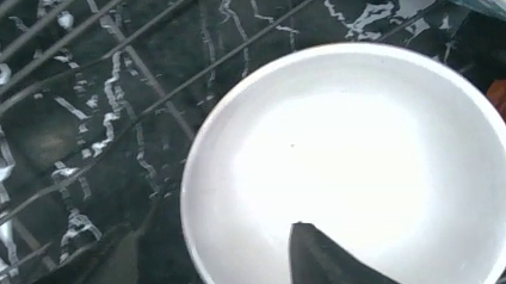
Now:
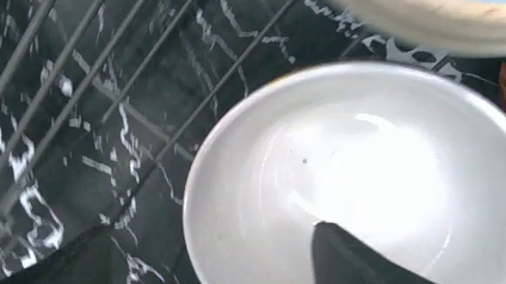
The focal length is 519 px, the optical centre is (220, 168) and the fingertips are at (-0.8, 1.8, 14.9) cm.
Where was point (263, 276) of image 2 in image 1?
[243, 249]
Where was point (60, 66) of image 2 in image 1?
[67, 3]
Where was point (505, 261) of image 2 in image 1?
[465, 264]
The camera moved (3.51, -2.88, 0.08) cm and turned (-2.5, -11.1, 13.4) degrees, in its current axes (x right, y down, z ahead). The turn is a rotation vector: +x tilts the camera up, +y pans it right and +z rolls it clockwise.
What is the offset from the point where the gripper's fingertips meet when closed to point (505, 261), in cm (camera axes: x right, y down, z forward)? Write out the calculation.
In image 1: (465, 264)
Lens distortion: small
Without the rotation = (465, 264) rotated by (2.5, 11.1, -13.4) degrees = (615, 172)
Parallax in x = 615 - 505 = 110 px
Pixels from centre = 615 - 220 = 395 px
Depth = (focal length · move right - pixels from centre · move ahead) / parallax = (519 · 3.51 - 395 · 0.08) / 110 = (1821.69 - 31.6) / 110 = 1790.09 / 110 = 16.3 cm
Right of the camera = (x - centre x) · depth / focal length = (505 - 220) · 16.3 / 519 = 9.0 cm
Down from the camera = (y - centre y) · depth / focal length = (261 - 168) · 16.3 / 519 = 2.9 cm
From the fingertips = (right, down, depth) - fingertips = (9.0, 2.9, 16.3) - (-0.8, 1.8, 14.9) = (9.8, 1.1, 1.4) cm
Between the fingers? no
